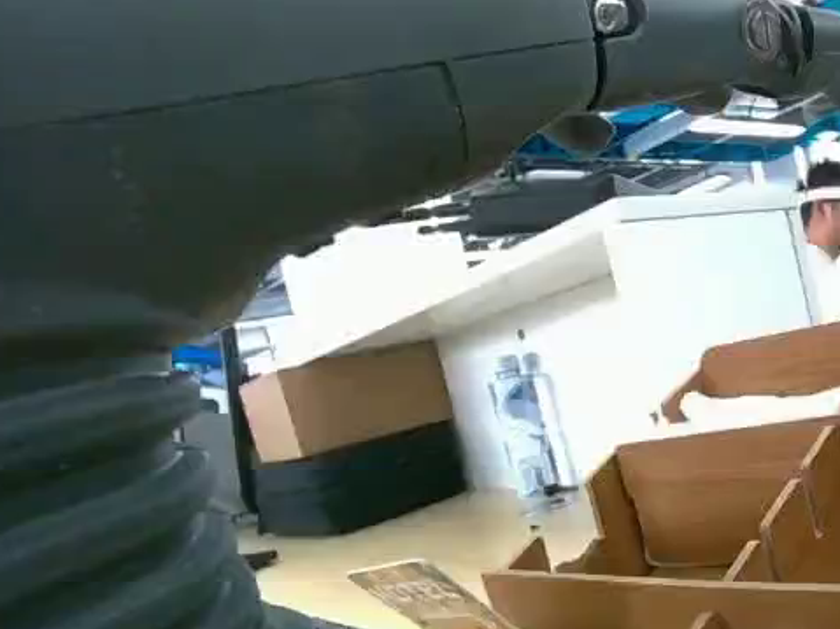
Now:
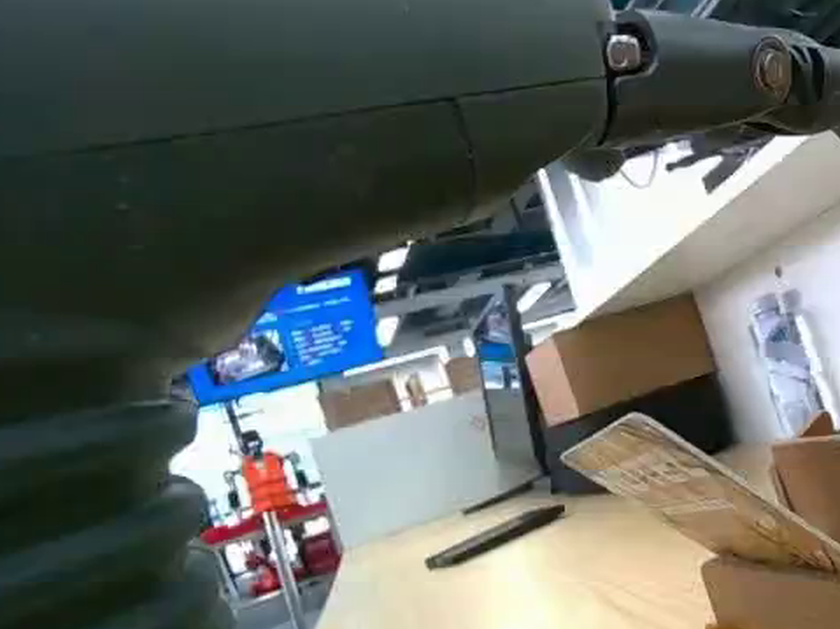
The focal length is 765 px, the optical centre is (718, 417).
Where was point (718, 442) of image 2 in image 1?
[452, 485]
